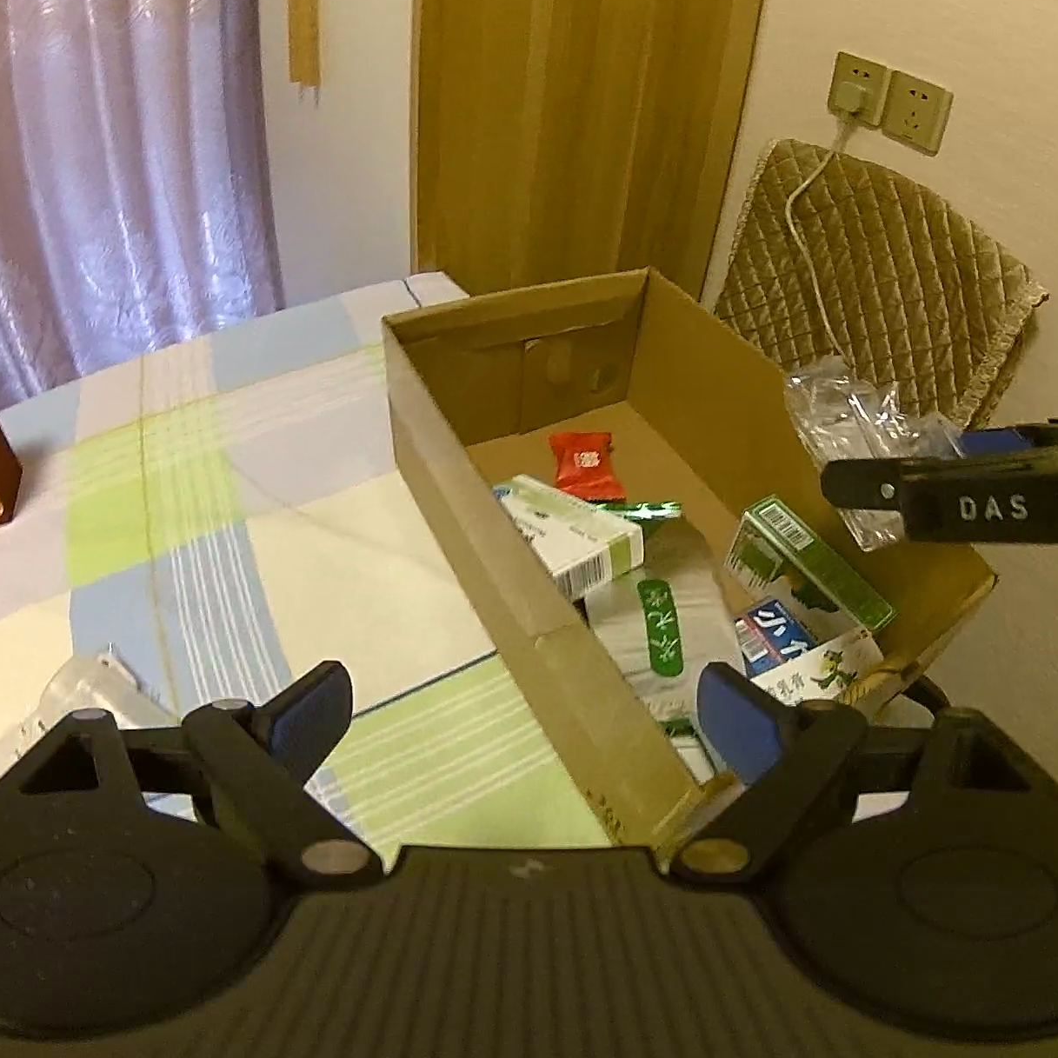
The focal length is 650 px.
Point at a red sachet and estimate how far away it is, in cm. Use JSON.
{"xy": [583, 460], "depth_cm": 47.4}
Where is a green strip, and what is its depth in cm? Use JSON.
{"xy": [662, 629], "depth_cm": 33.1}
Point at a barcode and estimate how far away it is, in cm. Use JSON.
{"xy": [782, 522], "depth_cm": 38.9}
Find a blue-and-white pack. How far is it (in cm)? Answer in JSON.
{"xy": [779, 638], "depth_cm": 35.2}
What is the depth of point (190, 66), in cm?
93.6
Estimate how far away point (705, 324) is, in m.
0.429
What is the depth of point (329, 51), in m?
0.688
